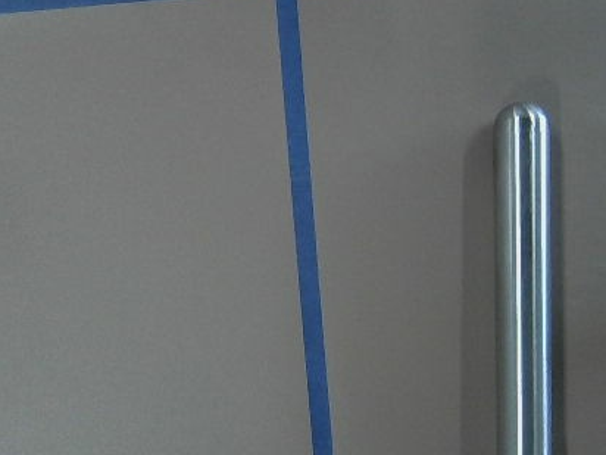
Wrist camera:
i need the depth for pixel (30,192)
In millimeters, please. 324 mm
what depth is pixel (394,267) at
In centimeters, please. 33.1 cm
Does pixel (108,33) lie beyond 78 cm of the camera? no
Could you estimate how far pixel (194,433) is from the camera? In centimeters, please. 33.5 cm
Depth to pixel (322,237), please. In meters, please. 0.330 m
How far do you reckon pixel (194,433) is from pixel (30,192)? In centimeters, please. 14.2 cm
